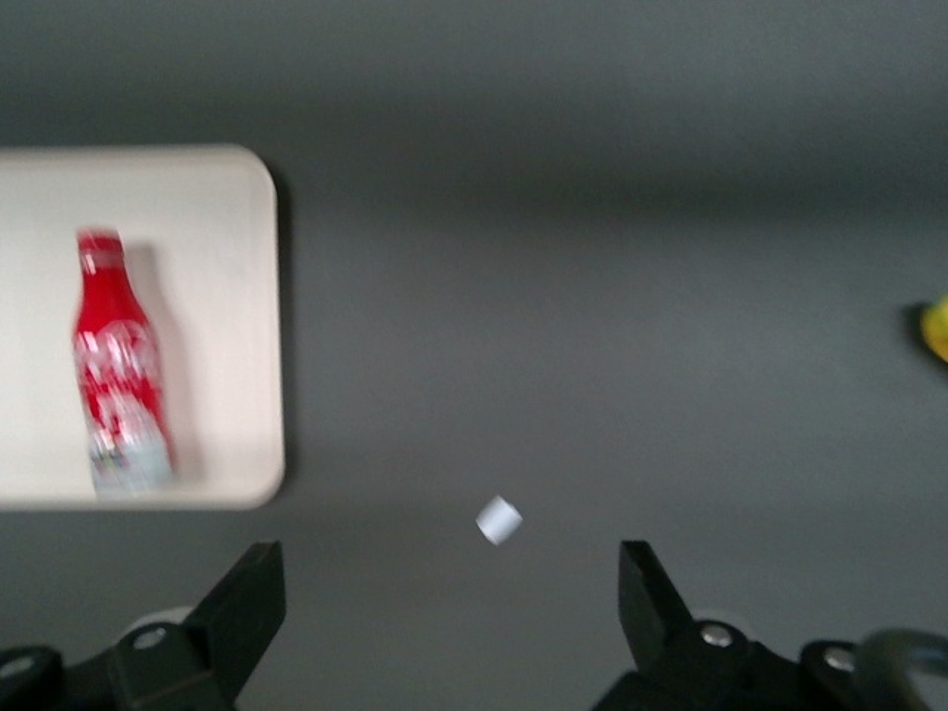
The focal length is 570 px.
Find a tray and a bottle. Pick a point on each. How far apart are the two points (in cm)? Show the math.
Tray: pixel (224, 296), depth ≈ 44.3 cm
Bottle: pixel (117, 363), depth ≈ 40.5 cm
Offset across the image ≈ 7.9 cm
Depth offset = 44.3 - 40.5 = 3.8 cm
Distance = sqrt(offset across the image^2 + depth offset^2) = sqrt(7.9^2 + 3.8^2) = 8.8 cm
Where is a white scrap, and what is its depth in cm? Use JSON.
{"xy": [499, 519], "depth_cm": 43.9}
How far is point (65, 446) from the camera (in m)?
0.452
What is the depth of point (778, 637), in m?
0.435
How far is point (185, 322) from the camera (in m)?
0.445
